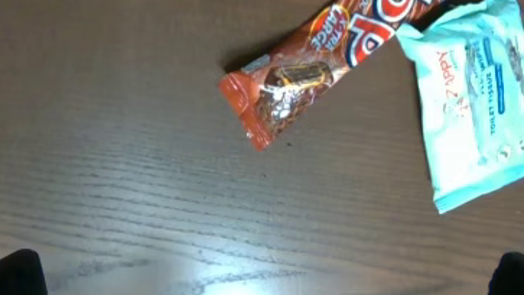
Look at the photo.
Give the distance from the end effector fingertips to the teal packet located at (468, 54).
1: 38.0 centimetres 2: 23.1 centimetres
2
